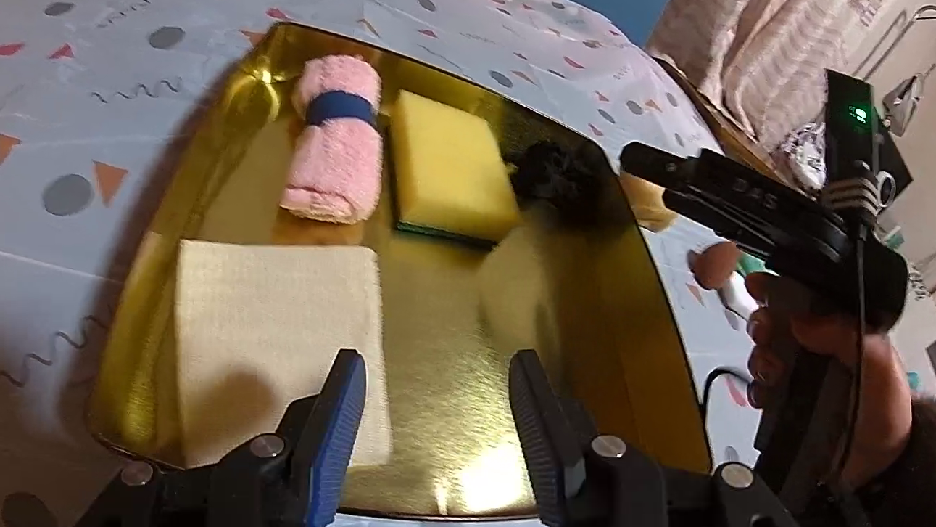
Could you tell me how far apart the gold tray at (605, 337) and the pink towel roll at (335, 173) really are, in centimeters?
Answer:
~20.5 cm
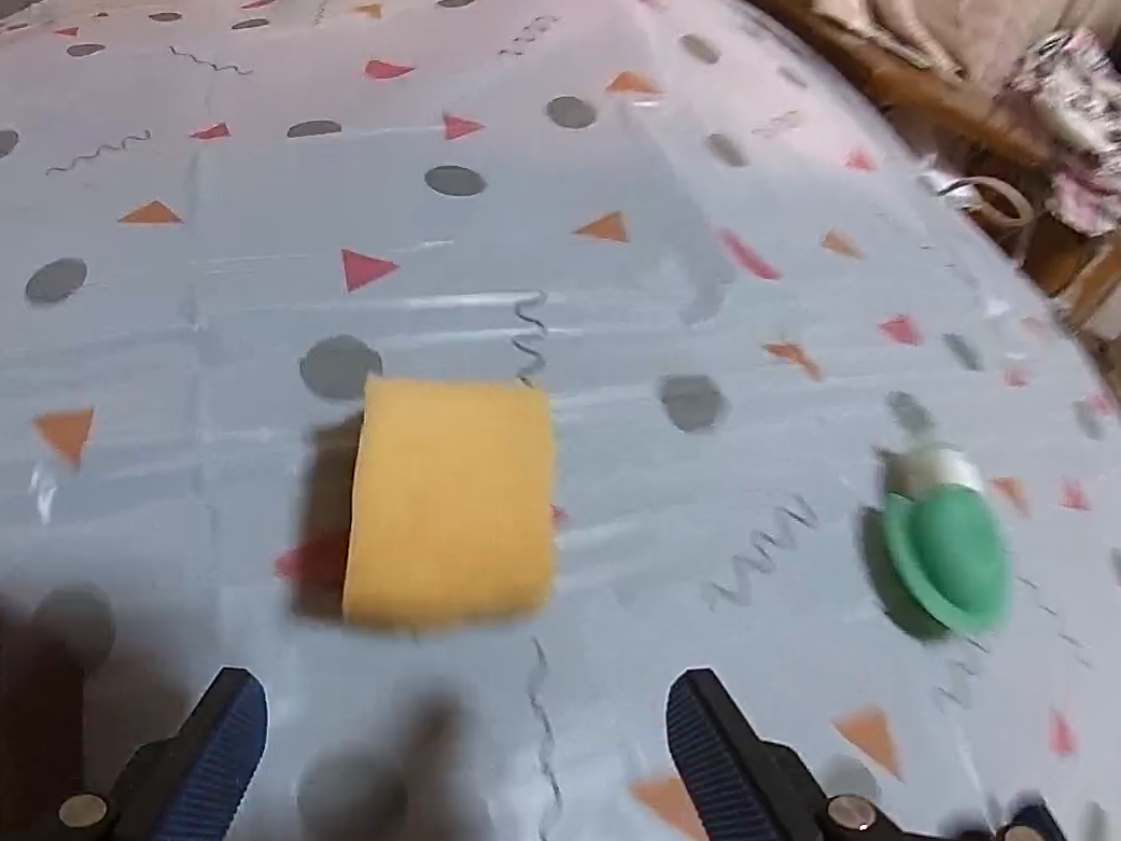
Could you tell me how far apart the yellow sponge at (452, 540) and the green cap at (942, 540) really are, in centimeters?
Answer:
~20.0 cm
